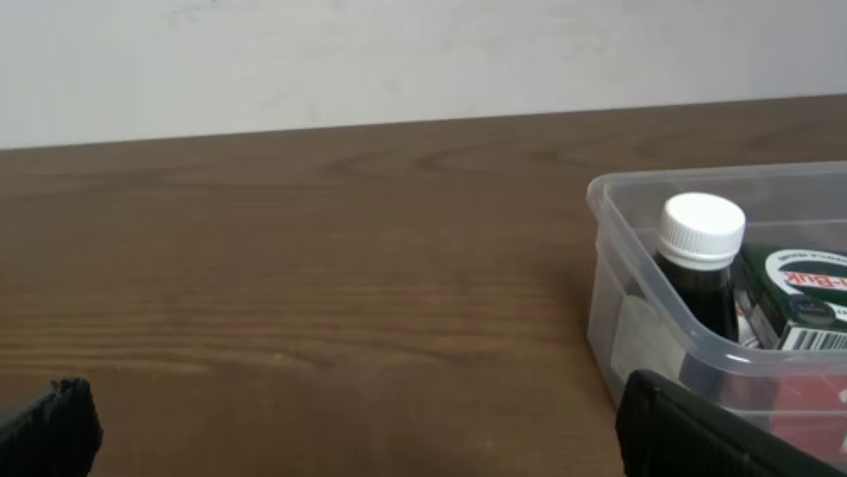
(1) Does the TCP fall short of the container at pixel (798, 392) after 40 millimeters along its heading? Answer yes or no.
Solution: Yes
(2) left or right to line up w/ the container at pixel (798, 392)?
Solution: The answer is right.
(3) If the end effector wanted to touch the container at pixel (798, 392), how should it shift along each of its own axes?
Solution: Move the gripper 164 millimeters right, 73 millimeters down and 76 millimeters forward.
